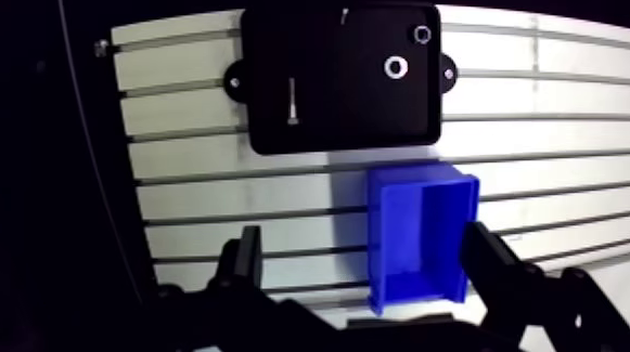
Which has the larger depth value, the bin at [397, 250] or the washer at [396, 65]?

The bin

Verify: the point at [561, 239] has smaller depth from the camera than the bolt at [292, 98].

No

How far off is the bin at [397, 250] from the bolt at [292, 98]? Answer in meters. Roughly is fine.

0.22 meters

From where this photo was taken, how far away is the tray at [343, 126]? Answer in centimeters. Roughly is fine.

43 centimeters

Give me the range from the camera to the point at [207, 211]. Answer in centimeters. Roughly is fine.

45 centimeters

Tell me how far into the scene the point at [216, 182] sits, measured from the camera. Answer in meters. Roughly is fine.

0.44 meters

